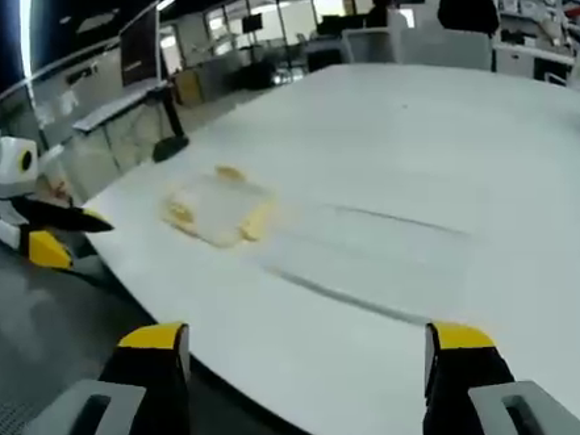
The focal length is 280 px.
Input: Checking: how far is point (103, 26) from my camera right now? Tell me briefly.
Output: Around 3.548 m.
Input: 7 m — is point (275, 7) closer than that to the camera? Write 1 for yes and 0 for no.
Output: 1
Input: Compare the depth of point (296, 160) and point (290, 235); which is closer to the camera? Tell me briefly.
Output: Point (290, 235).
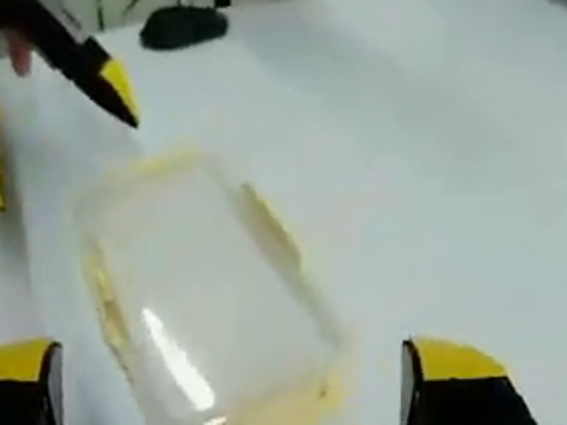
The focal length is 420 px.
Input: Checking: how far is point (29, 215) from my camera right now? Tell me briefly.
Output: Around 0.246 m.
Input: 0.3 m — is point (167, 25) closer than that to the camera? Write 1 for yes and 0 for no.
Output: 0
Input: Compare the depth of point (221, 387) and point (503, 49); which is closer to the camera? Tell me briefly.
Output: Point (221, 387).
